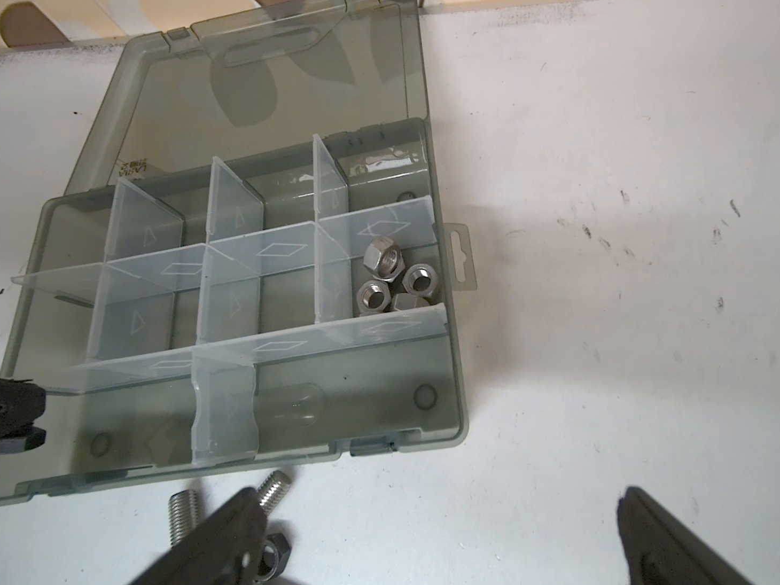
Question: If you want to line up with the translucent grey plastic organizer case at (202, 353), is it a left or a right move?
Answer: Relative to the end effector, the translucent grey plastic organizer case at (202, 353) falls on the left.

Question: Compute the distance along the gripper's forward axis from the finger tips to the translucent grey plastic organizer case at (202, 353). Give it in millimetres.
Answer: Ignoring sideways offset, the translucent grey plastic organizer case at (202, 353) is ahead of the fingertips along the approach axis by 112 mm.

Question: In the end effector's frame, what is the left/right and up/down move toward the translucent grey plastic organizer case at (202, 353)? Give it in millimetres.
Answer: Aligning the claw with the translucent grey plastic organizer case at (202, 353) in the gripper's frame takes 136 mm left and 27 mm down.

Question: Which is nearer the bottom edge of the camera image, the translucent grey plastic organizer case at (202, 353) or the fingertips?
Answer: The fingertips are nearer the bottom of the camera image than the translucent grey plastic organizer case at (202, 353).

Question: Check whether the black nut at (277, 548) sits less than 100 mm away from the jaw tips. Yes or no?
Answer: no

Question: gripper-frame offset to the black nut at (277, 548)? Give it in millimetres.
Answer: Using the gripper's own axes, the move from the fingertips to the black nut at (277, 548) is 95 mm left, 130 mm down and 70 mm forward.

